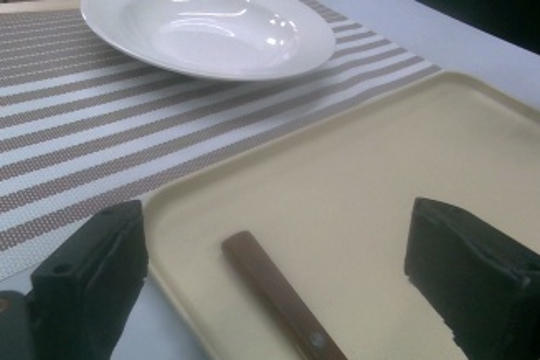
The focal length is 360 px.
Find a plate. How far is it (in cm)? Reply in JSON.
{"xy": [236, 40], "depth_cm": 34.2}
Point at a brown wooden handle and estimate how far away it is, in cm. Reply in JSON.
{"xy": [246, 255], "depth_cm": 17.5}
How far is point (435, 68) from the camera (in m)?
0.39
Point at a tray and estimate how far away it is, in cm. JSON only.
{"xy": [446, 142], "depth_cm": 28.9}
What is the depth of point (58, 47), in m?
0.29
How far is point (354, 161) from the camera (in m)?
0.25
